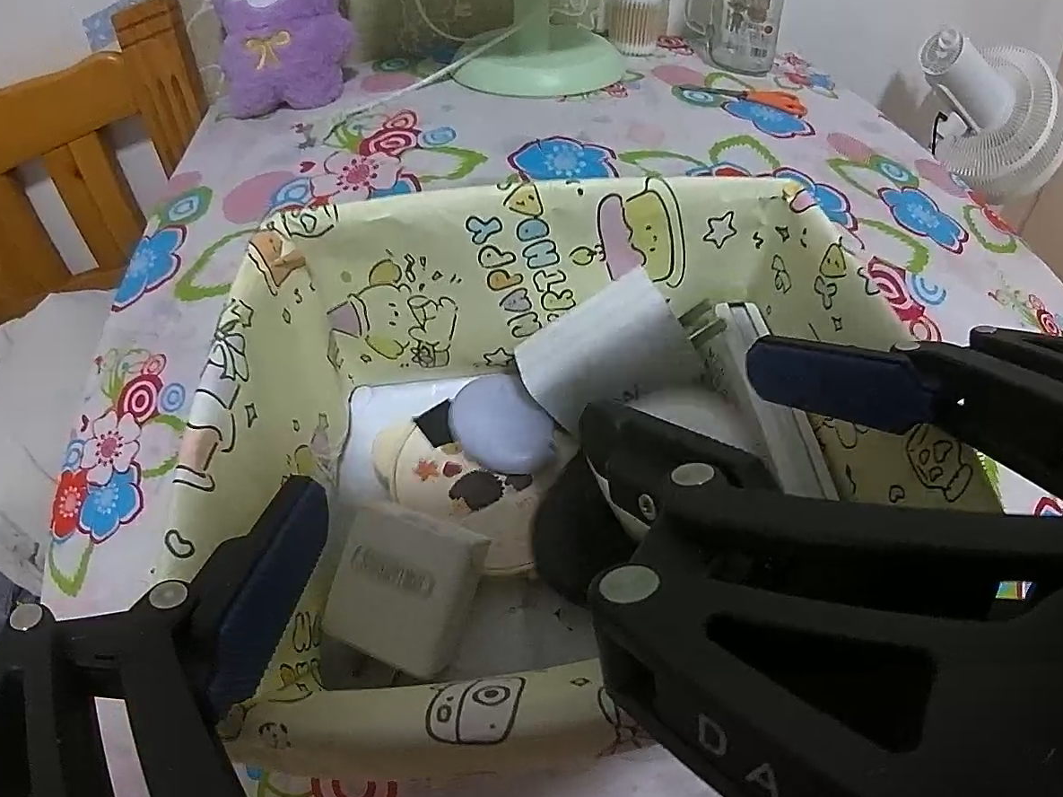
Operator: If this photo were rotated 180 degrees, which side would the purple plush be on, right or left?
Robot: right
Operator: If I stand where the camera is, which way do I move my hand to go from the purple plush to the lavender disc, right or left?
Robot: right
